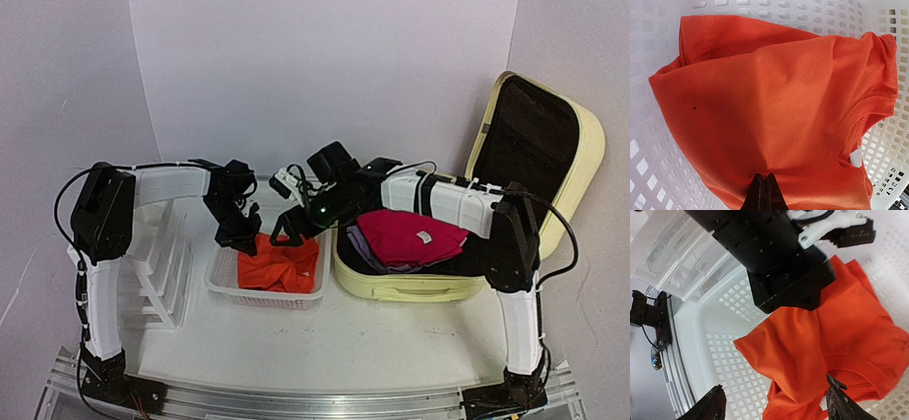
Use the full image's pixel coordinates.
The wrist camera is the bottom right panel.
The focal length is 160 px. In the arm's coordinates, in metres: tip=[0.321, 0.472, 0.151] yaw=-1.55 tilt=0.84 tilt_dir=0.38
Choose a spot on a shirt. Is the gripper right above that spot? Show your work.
Shirt: at (846, 337)
Going straight down, the gripper lands at: (802, 380)
Error right in the image ≈ 0.056 m
Error up in the image ≈ 0.049 m
Image right, in the arm's axes = (cos(yaw), sin(yaw)) = (cos(-1.55), sin(-1.55)) = (0.021, -1.000)
Image up, in the arm's axes = (-sin(yaw), cos(yaw)) = (1.000, 0.021)
Move = error right · image right + error up · image up = 0.056 · (0.021, -1.000) + 0.049 · (1.000, 0.021) = (0.050, -0.055) m
Goal = tip + move = (0.321, 0.472) + (0.050, -0.055) = (0.371, 0.417) m
Length of the move = √(0.050² + (-0.055)²) = 0.074 m
Lined up (within 0.02 m)? 0.074 ≥ 0.02, so no
